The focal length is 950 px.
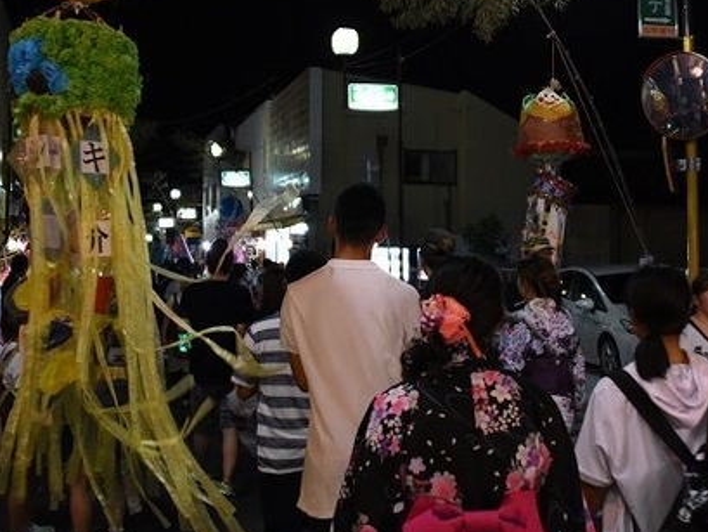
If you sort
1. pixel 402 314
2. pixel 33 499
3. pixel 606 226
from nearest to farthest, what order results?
pixel 402 314 < pixel 33 499 < pixel 606 226

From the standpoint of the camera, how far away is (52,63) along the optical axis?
509cm

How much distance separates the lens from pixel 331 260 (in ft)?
11.5

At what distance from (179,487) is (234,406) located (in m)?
2.09

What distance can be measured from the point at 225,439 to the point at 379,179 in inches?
783

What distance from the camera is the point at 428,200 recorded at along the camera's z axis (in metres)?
27.5

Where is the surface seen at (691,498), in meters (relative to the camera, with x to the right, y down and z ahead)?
(0.96, 0.66, 2.64)

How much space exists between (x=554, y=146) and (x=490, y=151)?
17.9m

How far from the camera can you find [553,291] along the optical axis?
513 cm

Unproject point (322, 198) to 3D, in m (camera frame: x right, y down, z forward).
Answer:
(-0.86, -1.92, 27.04)

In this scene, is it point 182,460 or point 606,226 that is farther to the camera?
point 606,226

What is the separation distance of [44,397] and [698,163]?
5.96 metres

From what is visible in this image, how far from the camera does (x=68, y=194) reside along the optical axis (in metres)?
5.31

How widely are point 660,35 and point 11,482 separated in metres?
7.14

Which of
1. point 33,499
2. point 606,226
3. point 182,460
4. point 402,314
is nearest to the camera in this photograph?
point 402,314

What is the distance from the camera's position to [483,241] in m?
25.4

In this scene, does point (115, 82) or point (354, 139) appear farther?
point (354, 139)

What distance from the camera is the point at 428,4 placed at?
472 inches

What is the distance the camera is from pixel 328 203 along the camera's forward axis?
2702 centimetres

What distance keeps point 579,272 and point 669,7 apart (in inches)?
203

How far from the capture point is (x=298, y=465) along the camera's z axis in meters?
3.95

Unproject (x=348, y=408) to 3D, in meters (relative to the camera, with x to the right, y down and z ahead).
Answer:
(-0.01, 0.50, 3.38)

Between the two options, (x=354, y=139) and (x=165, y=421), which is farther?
(x=354, y=139)
